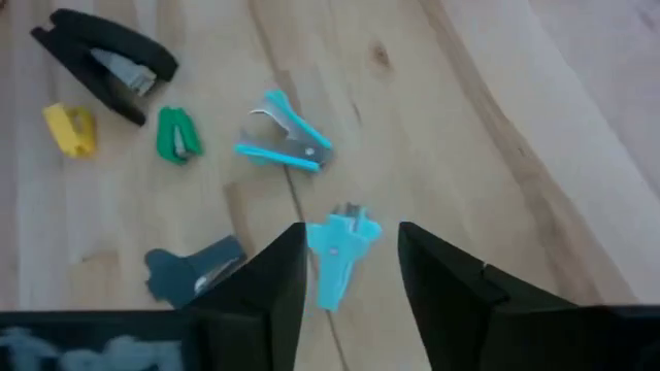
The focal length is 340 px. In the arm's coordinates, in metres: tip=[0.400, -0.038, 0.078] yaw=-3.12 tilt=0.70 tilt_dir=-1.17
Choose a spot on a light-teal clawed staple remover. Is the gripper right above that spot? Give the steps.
Light-teal clawed staple remover: pixel (341, 247)
Spot straight below the gripper: (392, 259)
Error right in the picture ≈ -0.020 m
Error up in the picture ≈ 0.003 m
Picture right, in the arm's axes = (cos(yaw), sin(yaw)) = (cos(-3.12), sin(-3.12)) = (-1.000, -0.022)
Picture up, in the arm's axes = (-sin(yaw), cos(yaw)) = (0.022, -1.000)
Move = error right × picture right + error up × picture up = -0.020 × (-1.000, -0.022) + 0.003 × (0.022, -1.000) = (0.020, -0.003) m
New position = tip + move = (0.400, -0.038) + (0.020, -0.003) = (0.420, -0.041) m
Length of the move = √(0.020² + (-0.003)²) = 0.02022 m
Lined up (within 0.02 m)? 0.02022 ≥ 0.02, so no
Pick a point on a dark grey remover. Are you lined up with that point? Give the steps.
Dark grey remover: pixel (191, 271)
Spot straight below the gripper: (392, 259)
Error right in the picture ≈ -0.100 m
Error up in the picture ≈ -0.008 m
Picture right, in the arm's axes = (cos(yaw), sin(yaw)) = (cos(-3.12), sin(-3.12)) = (-1.000, -0.022)
Picture up, in the arm's axes = (-sin(yaw), cos(yaw)) = (0.022, -1.000)
Move = error right × picture right + error up × picture up = -0.100 × (-1.000, -0.022) + (-0.008) × (0.022, -1.000) = (0.100, 0.010) m
New position = tip + move = (0.400, -0.038) + (0.100, 0.010) = (0.500, -0.028) m
Length of the move = √(0.100² + 0.010²) = 0.100 m
Lined up (within 0.02 m)? 0.100 ≥ 0.02, so no
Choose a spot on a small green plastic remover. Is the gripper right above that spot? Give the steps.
Small green plastic remover: pixel (175, 135)
Spot straight below the gripper: (392, 259)
Error right in the picture ≈ -0.138 m
Error up in the picture ≈ 0.083 m
Picture right, in the arm's axes = (cos(yaw), sin(yaw)) = (cos(-3.12), sin(-3.12)) = (-1.000, -0.022)
Picture up, in the arm's axes = (-sin(yaw), cos(yaw)) = (0.022, -1.000)
Move = error right × picture right + error up × picture up = -0.138 × (-1.000, -0.022) + 0.083 × (0.022, -1.000) = (0.140, -0.080) m
New position = tip + move = (0.400, -0.038) + (0.140, -0.080) = (0.540, -0.118) m
Length of the move = √(0.140² + (-0.080)²) = 0.161 m
Lined up (within 0.02 m)? 0.161 ≥ 0.02, so no
